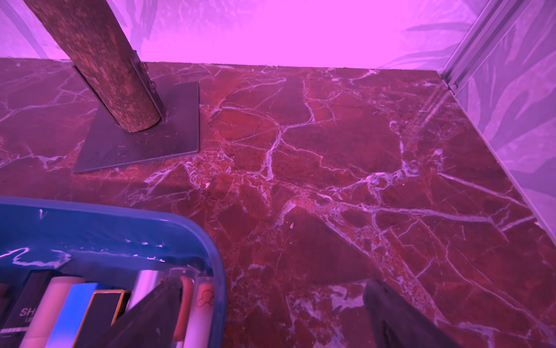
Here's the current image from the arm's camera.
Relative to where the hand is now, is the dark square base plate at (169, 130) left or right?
left
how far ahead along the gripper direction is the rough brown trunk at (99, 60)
14.9 centimetres
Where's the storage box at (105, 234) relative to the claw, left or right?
left
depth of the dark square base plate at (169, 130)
26.2 centimetres
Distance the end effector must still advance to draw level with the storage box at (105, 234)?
5.9 centimetres
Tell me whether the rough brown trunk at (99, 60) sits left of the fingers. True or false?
true
